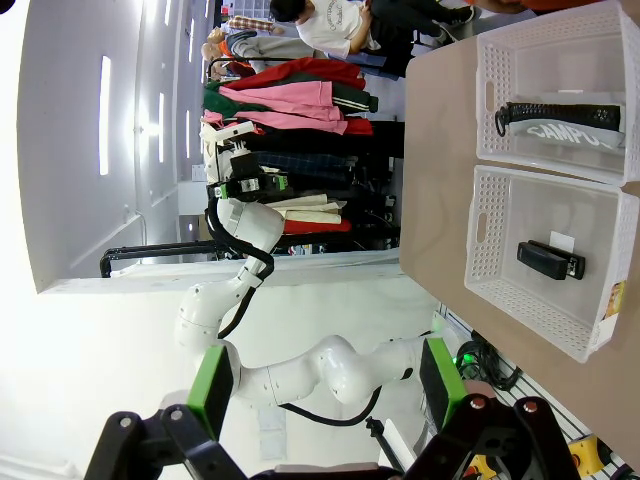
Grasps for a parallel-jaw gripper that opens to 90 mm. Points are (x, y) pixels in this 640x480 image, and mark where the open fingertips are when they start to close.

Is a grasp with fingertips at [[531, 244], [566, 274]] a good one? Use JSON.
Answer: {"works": false, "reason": "too_narrow"}

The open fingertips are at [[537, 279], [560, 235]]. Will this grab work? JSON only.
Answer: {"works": true}

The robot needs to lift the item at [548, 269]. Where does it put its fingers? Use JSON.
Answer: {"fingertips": [[548, 282], [551, 234]]}

